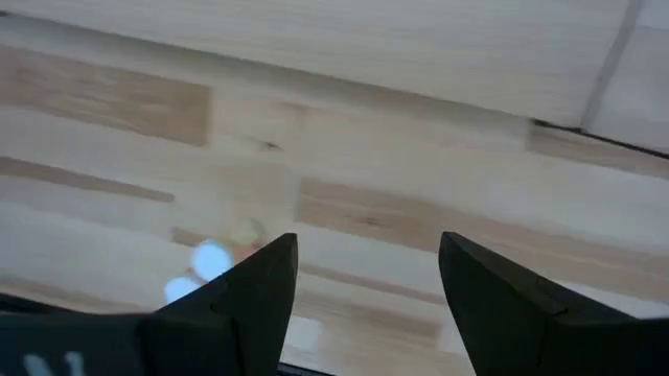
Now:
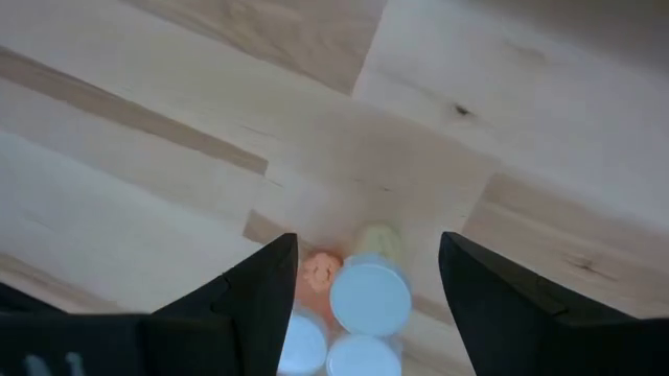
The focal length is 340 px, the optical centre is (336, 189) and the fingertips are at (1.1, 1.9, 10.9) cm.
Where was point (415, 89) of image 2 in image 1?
[240, 137]
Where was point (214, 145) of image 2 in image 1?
[138, 190]
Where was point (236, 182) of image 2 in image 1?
[158, 210]
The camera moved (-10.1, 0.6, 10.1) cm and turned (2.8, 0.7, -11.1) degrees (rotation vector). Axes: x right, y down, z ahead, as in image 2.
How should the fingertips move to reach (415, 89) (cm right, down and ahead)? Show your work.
Match in image 1: (240, 137)
Lens distortion: small
Without the rotation = (240, 137) rotated by (-2.8, -0.7, 11.1) degrees = (246, 136)
Disparity in x = 246 - 415 = -169 px
Pixels from centre = 246 - 336 = -90 px
Depth = (focal length · move right - pixels from centre · move ahead) / disparity = (340 · (-10.1) - (-90) · 10.1) / (-169) = (-3434 - (-909)) / (-169) = -2525 / (-169) = 14.9 cm
Right of the camera = (x - centre x) · depth / focal length = (415 - 336) · 14.9 / 340 = 3.5 cm
Down from the camera = (y - centre y) · depth / focal length = (89 - 189) · 14.9 / 340 = -4.4 cm
Offset = (right, down, depth) - fingertips = (3.5, -4.4, 14.9) - (1.1, 1.9, 10.9) = (2.4, -6.3, 4.0) cm
Would closing now pinch that exact spot? no
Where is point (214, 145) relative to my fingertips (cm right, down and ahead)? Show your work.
Match in image 1: (138, 190)
Lens distortion: small
Without the rotation = (138, 190) rotated by (-2.8, -0.7, 11.1) degrees = (135, 168)
Disparity in x = 135 - 214 = -79 px
Pixels from centre = 135 - 336 = -201 px
Depth = (focal length · move right - pixels from centre · move ahead) / disparity = (340 · (-10.1) - (-201) · 10.1) / (-79) = (-3434 - (-2030.1)) / (-79) = -1403.9 / (-79) = 17.8 cm
Right of the camera = (x - centre x) · depth / focal length = (214 - 336) · 17.8 / 340 = -6.4 cm
Down from the camera = (y - centre y) · depth / focal length = (145 - 189) · 17.8 / 340 = -2.3 cm
Offset = (right, down, depth) - fingertips = (-6.4, -2.3, 17.8) - (1.1, 1.9, 10.9) = (-7.5, -4.2, 6.9) cm
Would closing now pinch that exact spot? no
